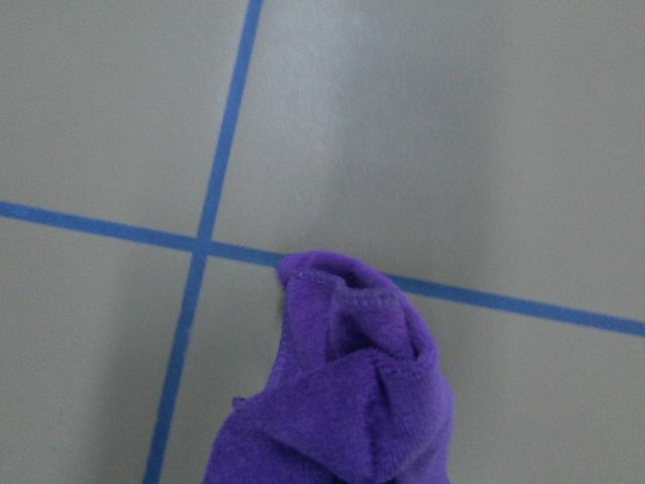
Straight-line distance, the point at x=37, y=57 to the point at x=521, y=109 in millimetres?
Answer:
338
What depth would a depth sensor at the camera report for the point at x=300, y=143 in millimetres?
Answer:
318
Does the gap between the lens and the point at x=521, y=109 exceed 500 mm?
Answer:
no
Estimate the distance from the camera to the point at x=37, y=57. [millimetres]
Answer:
320
